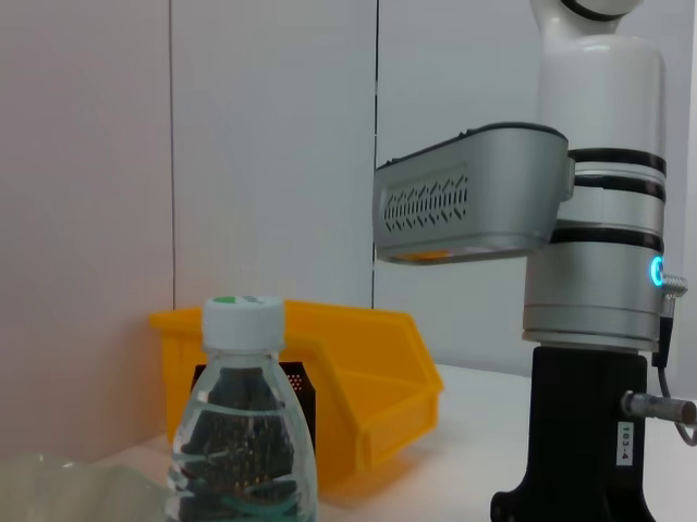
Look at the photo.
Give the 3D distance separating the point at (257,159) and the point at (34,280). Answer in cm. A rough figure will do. 30 centimeters.
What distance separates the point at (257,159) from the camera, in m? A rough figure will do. 0.73 meters.
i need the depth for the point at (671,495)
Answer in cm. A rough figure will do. 51 centimeters.
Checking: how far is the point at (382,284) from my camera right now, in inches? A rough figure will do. 38 inches.
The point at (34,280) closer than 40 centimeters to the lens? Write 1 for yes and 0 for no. 0
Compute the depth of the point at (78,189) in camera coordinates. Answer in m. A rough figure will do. 0.53 meters.
